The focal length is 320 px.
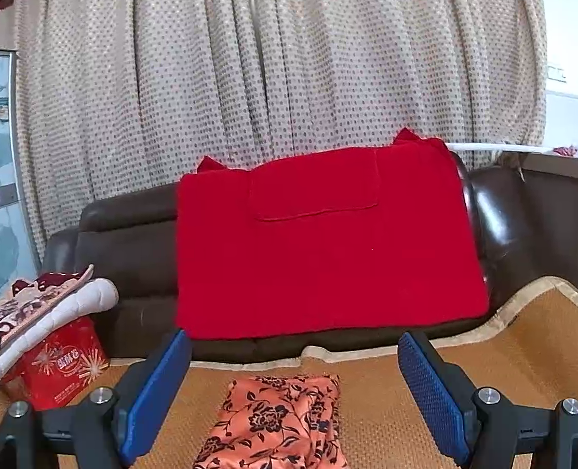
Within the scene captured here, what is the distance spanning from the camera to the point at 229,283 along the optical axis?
90.6cm

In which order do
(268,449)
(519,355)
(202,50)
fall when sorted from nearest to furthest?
(268,449) < (519,355) < (202,50)

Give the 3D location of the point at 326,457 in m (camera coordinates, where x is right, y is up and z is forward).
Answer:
(0.062, -0.373, 0.437)

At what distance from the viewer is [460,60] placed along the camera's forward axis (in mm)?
994

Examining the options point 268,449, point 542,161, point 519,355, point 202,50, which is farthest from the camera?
point 202,50

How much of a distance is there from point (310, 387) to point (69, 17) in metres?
1.712

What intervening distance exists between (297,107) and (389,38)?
1.487ft

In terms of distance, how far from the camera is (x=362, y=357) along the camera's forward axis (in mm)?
758

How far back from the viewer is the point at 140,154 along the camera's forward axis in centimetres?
116.2

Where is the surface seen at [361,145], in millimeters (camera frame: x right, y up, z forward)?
(273, 337, 1151)

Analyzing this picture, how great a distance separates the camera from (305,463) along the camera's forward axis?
41.5 centimetres

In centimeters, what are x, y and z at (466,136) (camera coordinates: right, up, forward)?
(69.1, 38.4, 107.0)

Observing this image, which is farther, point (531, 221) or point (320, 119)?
point (320, 119)

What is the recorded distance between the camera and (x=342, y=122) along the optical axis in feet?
3.682

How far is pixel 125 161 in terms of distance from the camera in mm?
1168

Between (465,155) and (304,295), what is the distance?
2.638 ft

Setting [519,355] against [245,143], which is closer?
[519,355]

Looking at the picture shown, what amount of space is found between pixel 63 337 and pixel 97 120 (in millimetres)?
893

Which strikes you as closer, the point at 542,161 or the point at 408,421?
the point at 408,421

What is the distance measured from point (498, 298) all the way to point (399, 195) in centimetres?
43.6

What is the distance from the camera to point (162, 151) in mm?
1157

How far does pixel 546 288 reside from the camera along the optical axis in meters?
0.639

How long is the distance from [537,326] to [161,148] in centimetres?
137.0
